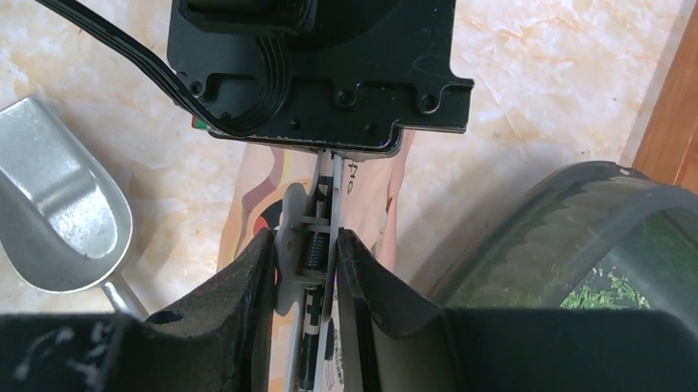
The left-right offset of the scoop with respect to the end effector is seven inches to the left.
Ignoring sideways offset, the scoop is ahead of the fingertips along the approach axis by four inches.
